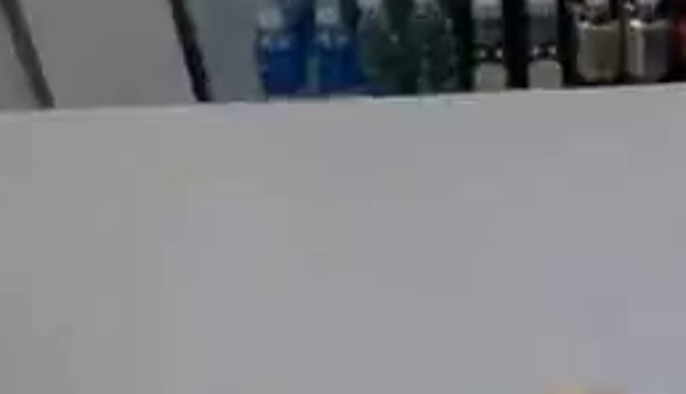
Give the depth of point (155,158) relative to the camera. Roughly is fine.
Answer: Relative to the camera, point (155,158) sits at a depth of 36cm.
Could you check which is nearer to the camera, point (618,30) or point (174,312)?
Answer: When point (618,30) and point (174,312) are compared by distance to the camera, the closer is point (174,312).
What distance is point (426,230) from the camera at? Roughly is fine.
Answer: Looking through the camera, point (426,230) is about 29cm away.
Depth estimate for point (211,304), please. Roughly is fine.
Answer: Point (211,304) sits 28cm from the camera.
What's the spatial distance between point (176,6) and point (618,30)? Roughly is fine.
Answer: Point (176,6) and point (618,30) sit about 56cm from each other.
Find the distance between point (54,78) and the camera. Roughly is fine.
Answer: From where the picture was taken, point (54,78) is about 210cm away.
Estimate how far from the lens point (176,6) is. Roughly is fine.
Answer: The image puts point (176,6) at a depth of 115cm.
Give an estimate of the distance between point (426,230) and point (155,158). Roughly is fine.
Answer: Between point (426,230) and point (155,158), the distance is 12cm.
